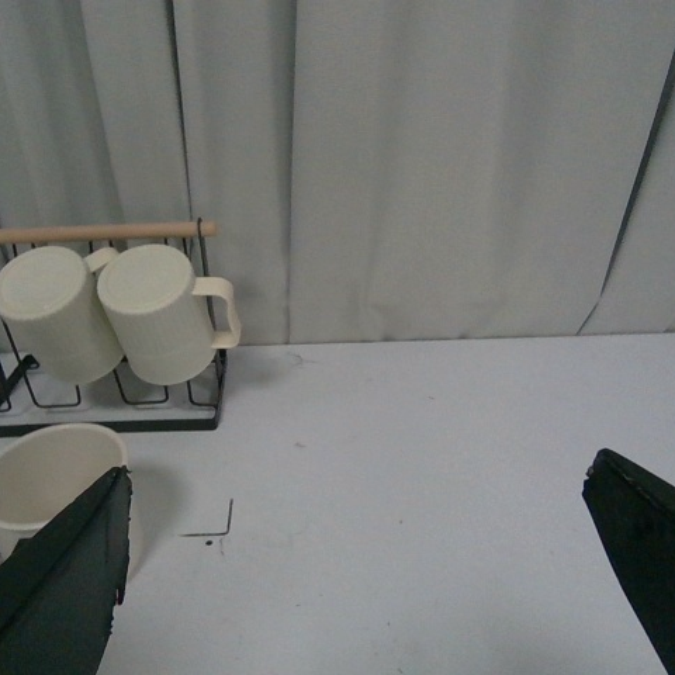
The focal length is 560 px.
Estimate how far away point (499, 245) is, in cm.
56.8
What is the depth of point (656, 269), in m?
0.584
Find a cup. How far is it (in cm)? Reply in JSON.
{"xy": [44, 294], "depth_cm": 42.2}
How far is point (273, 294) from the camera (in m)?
0.599
